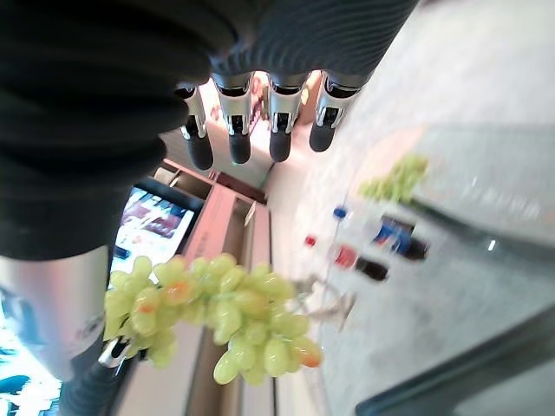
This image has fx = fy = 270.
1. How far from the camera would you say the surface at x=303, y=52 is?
about 8.1 centimetres
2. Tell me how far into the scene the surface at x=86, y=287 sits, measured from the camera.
about 6.4 centimetres
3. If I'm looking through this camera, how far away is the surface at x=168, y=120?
about 6.1 centimetres
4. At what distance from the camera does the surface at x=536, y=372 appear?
about 35.9 centimetres
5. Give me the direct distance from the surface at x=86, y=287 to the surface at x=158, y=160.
about 3.4 centimetres
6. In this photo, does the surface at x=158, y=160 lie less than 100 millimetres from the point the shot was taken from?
yes
